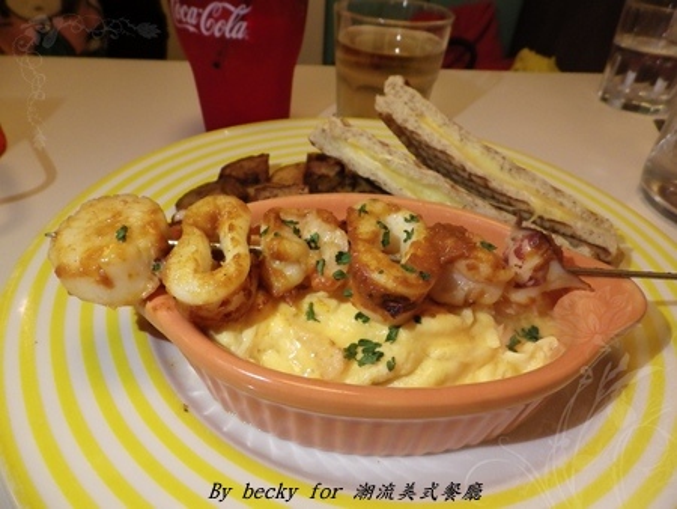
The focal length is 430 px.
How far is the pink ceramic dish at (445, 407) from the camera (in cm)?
17.6
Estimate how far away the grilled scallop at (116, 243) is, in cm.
15.3
